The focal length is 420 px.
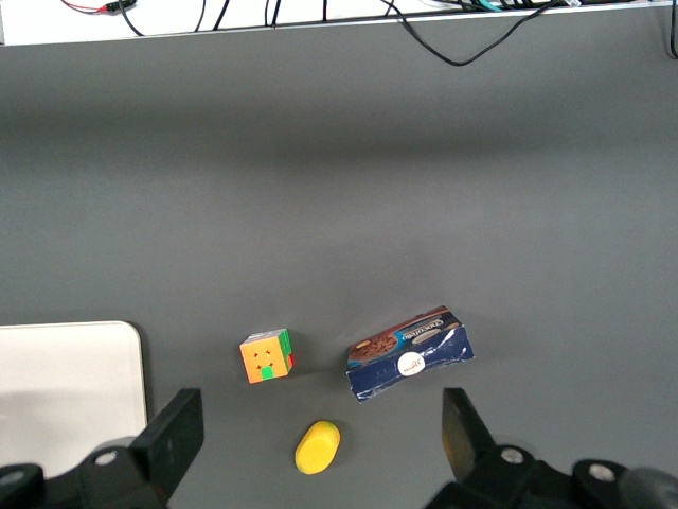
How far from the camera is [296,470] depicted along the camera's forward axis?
64.4 centimetres

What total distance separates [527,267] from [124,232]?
59.5cm

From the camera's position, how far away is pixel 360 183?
24.18 inches

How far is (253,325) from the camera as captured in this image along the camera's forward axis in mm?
628

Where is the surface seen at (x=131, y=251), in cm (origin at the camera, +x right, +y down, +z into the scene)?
(-31.8, 0.1, 62.8)

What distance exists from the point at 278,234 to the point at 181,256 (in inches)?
5.80

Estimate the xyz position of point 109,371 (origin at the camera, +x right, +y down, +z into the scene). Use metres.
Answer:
(-0.357, 0.182, 0.641)

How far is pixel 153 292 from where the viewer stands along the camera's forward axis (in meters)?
0.630

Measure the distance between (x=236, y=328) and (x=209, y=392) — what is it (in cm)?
12.2

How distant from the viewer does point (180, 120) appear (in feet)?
2.018

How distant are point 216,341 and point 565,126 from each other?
23.47 inches

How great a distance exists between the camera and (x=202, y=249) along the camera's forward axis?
62.3cm

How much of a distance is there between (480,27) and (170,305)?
23.73 inches

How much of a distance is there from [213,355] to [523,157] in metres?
0.541

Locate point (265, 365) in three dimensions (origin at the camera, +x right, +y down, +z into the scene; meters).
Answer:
(-0.107, 0.152, 0.562)

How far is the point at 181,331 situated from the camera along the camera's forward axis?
2.076 feet

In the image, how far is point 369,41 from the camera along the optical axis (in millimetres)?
601

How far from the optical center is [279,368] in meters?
0.563
